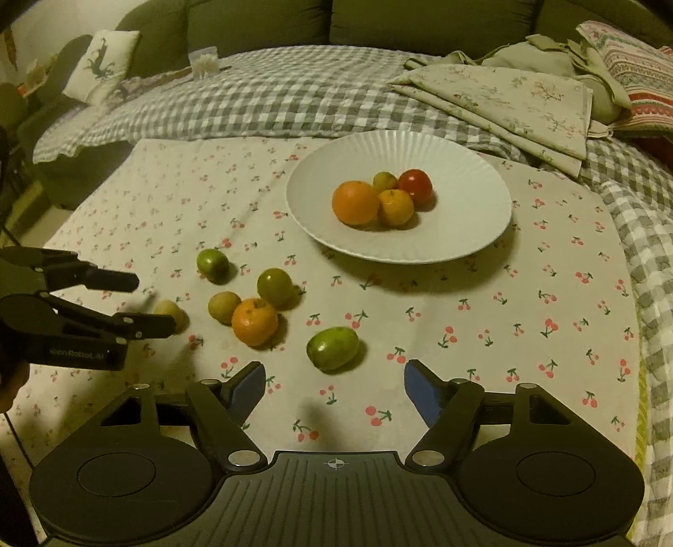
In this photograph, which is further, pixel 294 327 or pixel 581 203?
pixel 581 203

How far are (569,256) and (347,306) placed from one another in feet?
0.698

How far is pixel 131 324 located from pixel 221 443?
0.161 metres

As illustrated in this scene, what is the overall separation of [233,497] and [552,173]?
415 millimetres

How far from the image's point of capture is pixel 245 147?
416 mm

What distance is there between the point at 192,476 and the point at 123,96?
1.125m

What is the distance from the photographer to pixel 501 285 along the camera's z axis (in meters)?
0.237

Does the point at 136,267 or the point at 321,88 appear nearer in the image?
the point at 136,267

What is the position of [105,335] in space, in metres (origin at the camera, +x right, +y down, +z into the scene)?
(-0.137, 0.026, 0.146)

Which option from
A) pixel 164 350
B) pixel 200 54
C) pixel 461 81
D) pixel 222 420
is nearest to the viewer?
pixel 222 420

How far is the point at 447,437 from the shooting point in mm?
63

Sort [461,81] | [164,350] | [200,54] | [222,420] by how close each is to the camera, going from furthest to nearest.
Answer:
[200,54], [461,81], [164,350], [222,420]

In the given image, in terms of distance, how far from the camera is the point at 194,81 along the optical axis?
1.821 ft

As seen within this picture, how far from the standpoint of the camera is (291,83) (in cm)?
42.4

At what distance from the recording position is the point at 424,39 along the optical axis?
592 millimetres

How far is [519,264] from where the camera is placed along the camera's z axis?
0.804ft

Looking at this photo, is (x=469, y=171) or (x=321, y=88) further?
(x=321, y=88)

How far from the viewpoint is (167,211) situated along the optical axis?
349 mm

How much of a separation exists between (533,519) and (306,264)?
0.819ft

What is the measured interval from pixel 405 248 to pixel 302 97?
320 mm

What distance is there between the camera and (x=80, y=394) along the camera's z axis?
20.3 cm

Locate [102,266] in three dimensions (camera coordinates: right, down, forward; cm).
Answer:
(-28.6, -2.9, 30.2)

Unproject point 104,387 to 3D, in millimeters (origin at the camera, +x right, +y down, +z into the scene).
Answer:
(-202, 84, 208)
